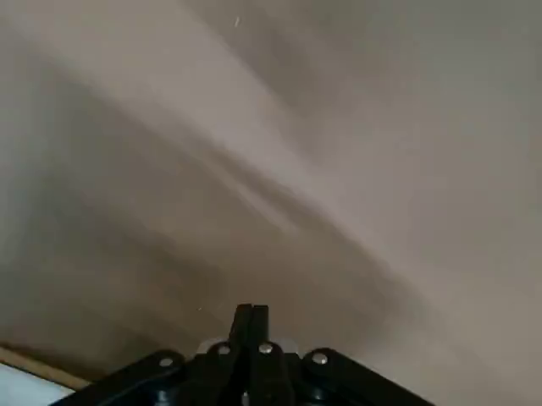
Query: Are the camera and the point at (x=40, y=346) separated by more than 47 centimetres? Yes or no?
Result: no
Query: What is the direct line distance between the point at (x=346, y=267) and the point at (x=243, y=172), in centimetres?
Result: around 11.1 centimetres
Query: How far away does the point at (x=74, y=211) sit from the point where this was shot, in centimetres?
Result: around 24.2 centimetres
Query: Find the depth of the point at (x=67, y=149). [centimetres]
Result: around 22.0 centimetres
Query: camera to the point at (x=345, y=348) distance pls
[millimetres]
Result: around 300 millimetres
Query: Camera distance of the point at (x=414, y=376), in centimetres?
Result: around 31.4 centimetres
